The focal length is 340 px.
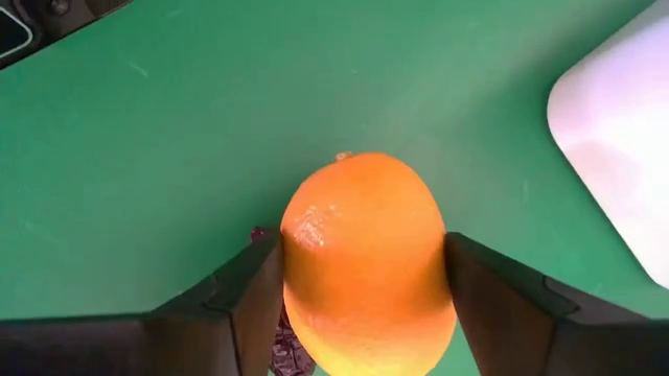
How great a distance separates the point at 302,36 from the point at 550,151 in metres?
0.12

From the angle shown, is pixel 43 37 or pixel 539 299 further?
pixel 43 37

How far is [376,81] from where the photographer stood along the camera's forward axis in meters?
0.14

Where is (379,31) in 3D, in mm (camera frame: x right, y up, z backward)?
(18, 66, -142)

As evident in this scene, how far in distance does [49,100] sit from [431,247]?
143 mm

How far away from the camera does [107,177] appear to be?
125 millimetres

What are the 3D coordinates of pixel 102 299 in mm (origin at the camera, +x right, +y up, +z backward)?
(-86, -40, -123)

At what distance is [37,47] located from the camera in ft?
0.41

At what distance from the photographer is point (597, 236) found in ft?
0.50

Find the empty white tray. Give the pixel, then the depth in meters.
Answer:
(617, 147), 0.142 meters

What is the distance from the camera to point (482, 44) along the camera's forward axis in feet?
0.49

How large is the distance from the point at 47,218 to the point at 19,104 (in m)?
0.04

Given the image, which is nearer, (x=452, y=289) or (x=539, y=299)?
(x=539, y=299)

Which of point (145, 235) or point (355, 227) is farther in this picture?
point (145, 235)

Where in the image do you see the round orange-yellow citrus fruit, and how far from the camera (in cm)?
(368, 262), 9.0 cm

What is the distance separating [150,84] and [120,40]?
2.0 centimetres

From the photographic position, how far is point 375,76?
0.14 metres

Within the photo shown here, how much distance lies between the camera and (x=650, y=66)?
0.11 meters

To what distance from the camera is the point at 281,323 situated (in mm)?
113
